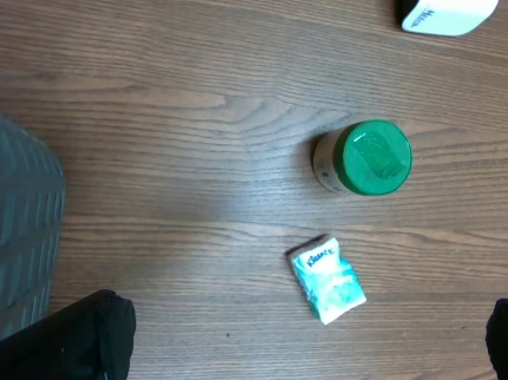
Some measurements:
How far are the tips of the gripper jaws from the green-lidded jar (inches)? Leave out the unit. Answer: 9
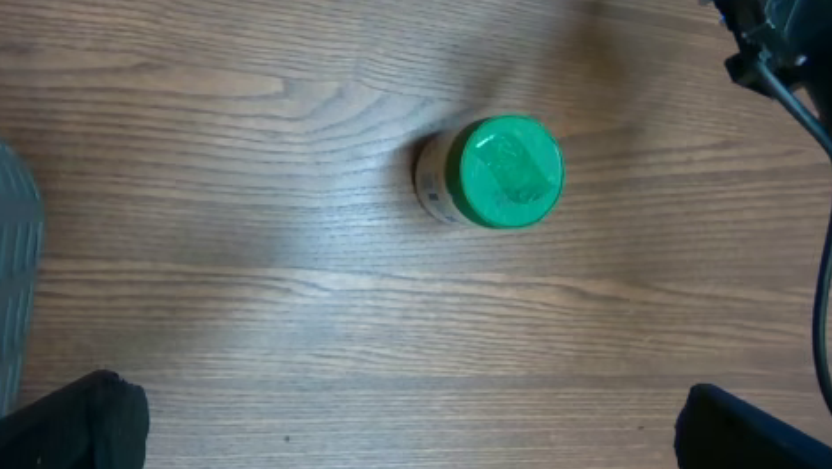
How far are the tips of the gripper jaws from the green-lidded jar (inches)? Leave out the unit. Answer: 9
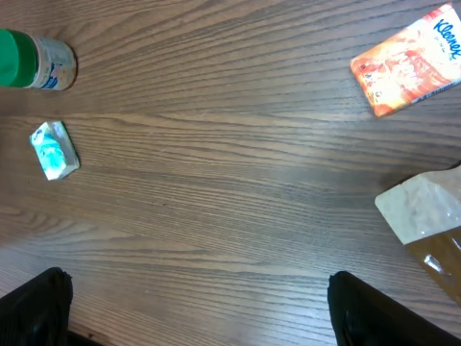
How far are the tips of the gripper jaws from the brown pouch (inches)? Leave out the unit. Answer: 9
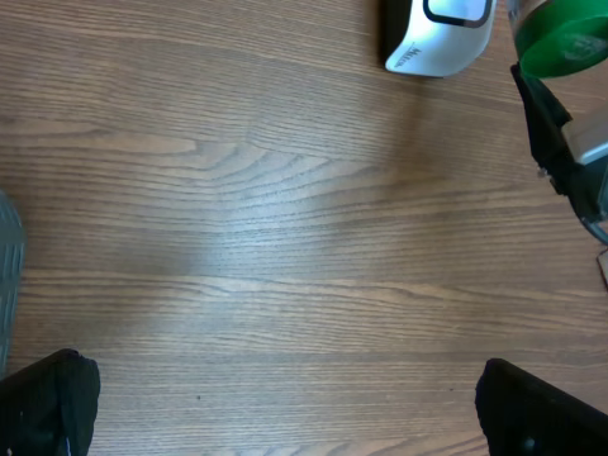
How far are the tips of the gripper jaws from the green-lidded jar @ column 569, row 32 (inches)? Leave out the unit. Answer: 12
